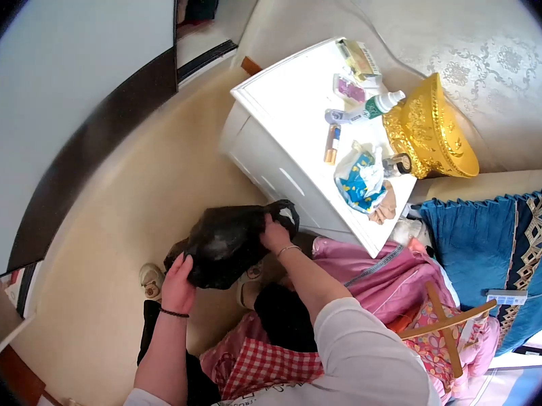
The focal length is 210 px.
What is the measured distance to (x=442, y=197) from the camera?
1.654ft

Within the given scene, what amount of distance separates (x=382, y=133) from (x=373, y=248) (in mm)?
283

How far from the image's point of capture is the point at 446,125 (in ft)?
1.066

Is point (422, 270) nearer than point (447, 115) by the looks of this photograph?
No

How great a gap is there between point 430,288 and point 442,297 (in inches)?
9.16

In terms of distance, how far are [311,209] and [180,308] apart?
1.338 feet

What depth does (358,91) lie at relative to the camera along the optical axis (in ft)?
1.335

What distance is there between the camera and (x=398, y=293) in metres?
0.447

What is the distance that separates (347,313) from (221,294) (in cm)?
65.0

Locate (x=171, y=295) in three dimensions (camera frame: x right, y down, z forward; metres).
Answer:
(-0.172, 0.160, 0.307)

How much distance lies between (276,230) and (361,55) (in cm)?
52.2

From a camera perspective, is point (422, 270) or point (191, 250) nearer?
point (191, 250)

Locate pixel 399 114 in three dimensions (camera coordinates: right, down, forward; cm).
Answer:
(32.1, -22.4, 41.9)

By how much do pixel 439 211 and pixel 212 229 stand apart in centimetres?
63.8

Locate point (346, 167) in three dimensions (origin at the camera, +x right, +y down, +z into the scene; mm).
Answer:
(143, -68, 373)

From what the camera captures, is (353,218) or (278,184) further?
(278,184)

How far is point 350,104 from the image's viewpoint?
1.292 ft

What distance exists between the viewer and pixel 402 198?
45.8cm

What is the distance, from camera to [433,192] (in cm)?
50.8

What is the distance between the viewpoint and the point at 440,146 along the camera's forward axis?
1.106 feet

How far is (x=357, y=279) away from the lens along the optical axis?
49.3 centimetres
